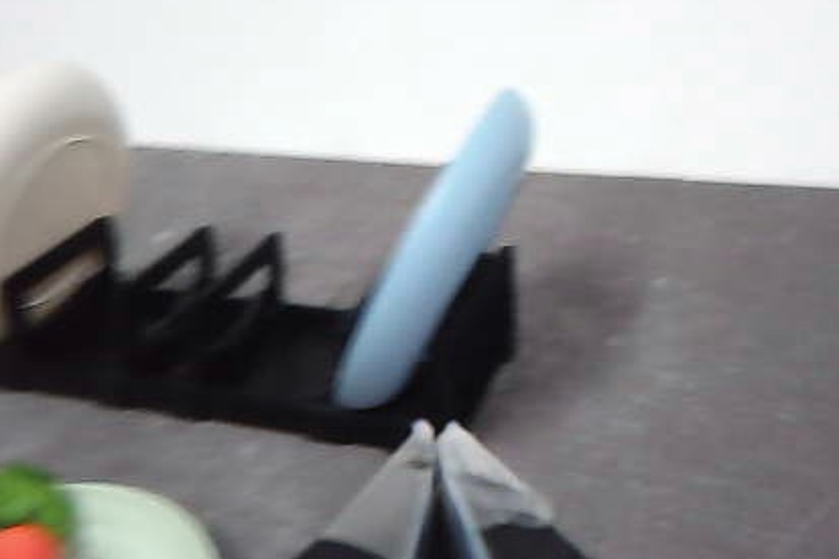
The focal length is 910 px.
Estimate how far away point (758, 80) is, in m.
0.745
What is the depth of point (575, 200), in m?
0.784
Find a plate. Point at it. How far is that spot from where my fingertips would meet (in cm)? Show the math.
Where the fingertips would meet: at (437, 454), depth ~ 13.4 cm
Plate: at (456, 220), depth ~ 41.6 cm
Forward = object depth - fingertip depth = 41.6 - 13.4 = 28.2 cm
Right of the fingertips ~ 0.8 cm
Down from the fingertips ~ -5.2 cm
Straight-line distance = sqrt(forward**2 + right**2 + down**2) = sqrt(28.2**2 + 0.8**2 + (-5.2)**2) = 28.7 cm
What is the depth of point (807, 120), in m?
0.749
